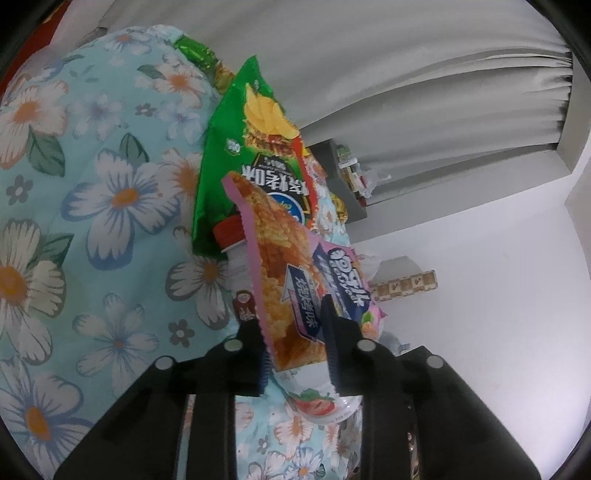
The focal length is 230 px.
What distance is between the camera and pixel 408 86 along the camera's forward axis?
79.6cm

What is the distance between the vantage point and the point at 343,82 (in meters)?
0.816

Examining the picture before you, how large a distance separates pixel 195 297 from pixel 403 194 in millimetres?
1717

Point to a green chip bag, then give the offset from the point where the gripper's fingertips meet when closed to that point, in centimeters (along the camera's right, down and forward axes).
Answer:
[255,155], offset (-4.3, -13.3, 9.8)

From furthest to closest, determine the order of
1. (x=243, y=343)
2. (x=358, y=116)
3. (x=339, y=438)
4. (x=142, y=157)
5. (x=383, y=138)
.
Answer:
(x=383, y=138)
(x=358, y=116)
(x=339, y=438)
(x=142, y=157)
(x=243, y=343)

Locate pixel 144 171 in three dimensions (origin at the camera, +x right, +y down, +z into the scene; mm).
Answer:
(-103, -50, 122)

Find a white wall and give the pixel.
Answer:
(499,332)

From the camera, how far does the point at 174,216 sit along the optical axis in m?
0.138

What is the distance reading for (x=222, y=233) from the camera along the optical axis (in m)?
0.151

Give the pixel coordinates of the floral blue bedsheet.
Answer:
(92,222)

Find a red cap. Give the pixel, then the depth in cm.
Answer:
(231, 231), 15.0 cm

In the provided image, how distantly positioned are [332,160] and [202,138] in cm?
105.0

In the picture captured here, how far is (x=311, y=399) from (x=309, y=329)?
83 mm

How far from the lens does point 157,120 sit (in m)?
0.136

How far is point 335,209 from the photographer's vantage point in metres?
0.454

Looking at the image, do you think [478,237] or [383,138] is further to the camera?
[478,237]

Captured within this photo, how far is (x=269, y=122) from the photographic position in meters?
0.248

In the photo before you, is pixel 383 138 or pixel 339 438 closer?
pixel 339 438

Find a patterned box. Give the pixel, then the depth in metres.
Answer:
(406, 286), 1.668 metres

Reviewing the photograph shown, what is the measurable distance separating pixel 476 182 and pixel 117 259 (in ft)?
6.136

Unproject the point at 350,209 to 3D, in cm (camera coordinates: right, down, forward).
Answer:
(34.5, -23.5, 139.5)

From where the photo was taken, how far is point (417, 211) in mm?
1459
